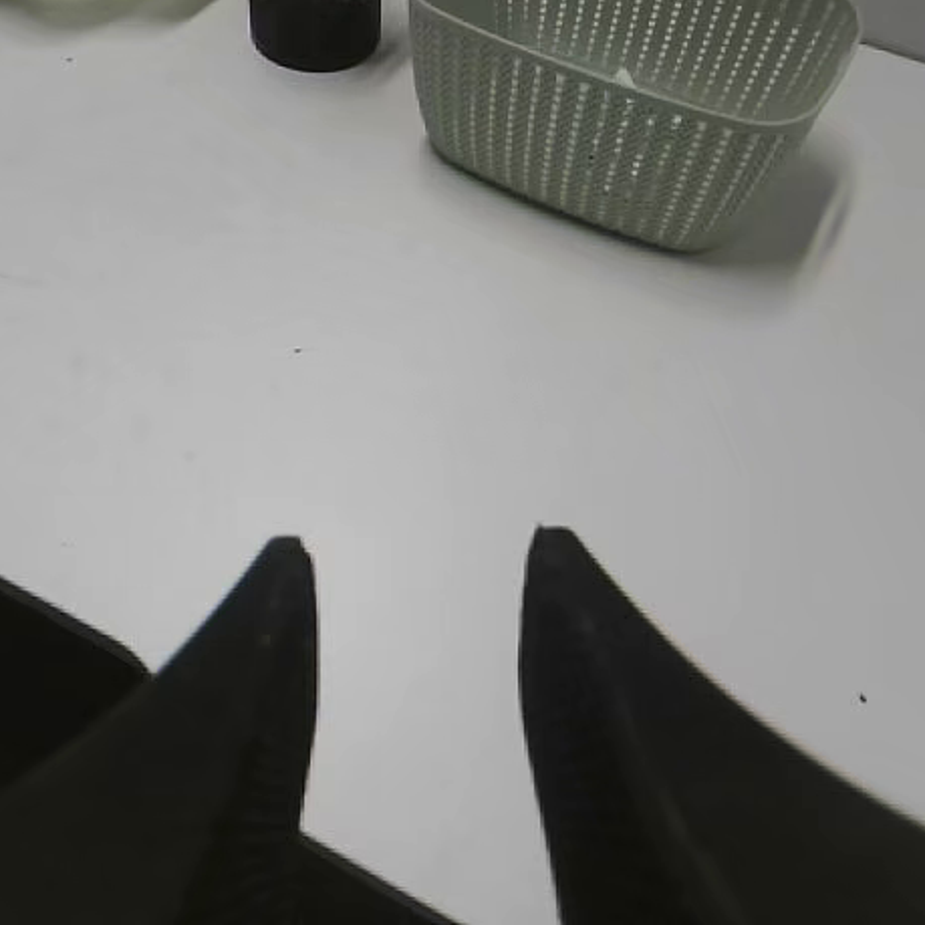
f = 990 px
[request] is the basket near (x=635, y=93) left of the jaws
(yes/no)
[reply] No.
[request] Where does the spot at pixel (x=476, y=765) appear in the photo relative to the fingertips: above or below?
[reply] Below.
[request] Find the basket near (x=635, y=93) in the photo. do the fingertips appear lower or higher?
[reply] Lower.
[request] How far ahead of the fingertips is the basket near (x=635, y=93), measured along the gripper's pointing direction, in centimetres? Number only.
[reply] 34.3
